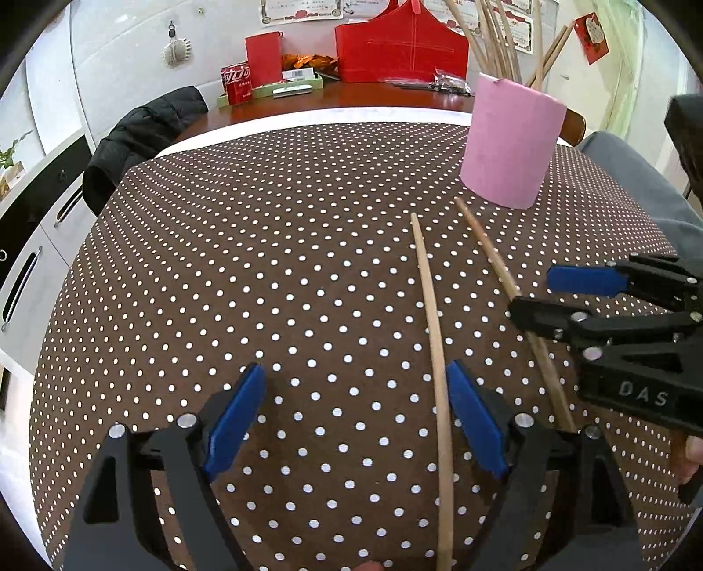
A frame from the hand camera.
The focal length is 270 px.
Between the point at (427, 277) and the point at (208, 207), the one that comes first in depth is the point at (427, 277).
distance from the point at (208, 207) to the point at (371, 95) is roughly 48.5cm
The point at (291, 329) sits 13.1cm from the camera.
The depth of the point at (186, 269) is 15.6cm.
